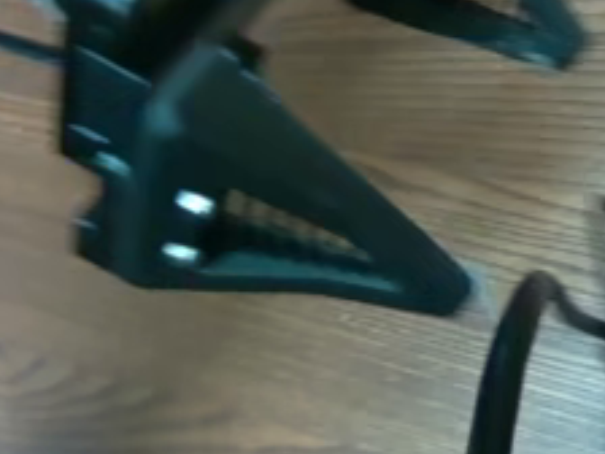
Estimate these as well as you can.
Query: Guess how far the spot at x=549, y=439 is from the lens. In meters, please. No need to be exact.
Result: Estimated at 0.44 m.
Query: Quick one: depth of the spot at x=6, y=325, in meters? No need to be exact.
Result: 0.62 m or so.
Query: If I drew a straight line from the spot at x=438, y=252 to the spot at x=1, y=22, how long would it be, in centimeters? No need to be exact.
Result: They're about 54 cm apart.
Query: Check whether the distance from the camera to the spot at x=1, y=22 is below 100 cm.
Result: yes
